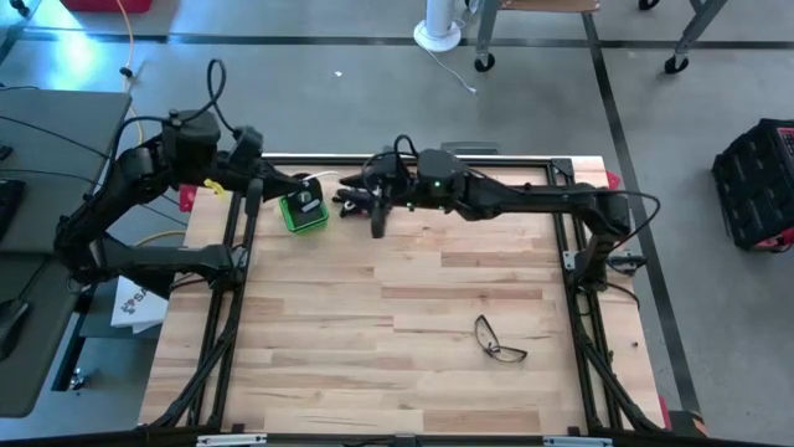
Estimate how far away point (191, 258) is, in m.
0.869
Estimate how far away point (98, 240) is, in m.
0.728
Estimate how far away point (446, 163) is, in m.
0.646
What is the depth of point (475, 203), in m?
0.695
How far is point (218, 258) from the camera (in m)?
0.907
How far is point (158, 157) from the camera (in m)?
0.615
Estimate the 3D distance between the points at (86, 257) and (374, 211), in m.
0.494
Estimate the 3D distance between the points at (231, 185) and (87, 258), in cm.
28.1
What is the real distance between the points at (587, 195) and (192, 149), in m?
0.628
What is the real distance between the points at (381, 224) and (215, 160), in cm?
28.9
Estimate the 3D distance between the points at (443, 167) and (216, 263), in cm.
57.3
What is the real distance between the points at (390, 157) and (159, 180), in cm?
35.7
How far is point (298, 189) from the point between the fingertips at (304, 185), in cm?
1.4
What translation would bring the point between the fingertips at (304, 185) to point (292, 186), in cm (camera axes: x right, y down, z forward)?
-1.8, 0.4, -1.7
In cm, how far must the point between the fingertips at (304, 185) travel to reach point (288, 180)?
3.5
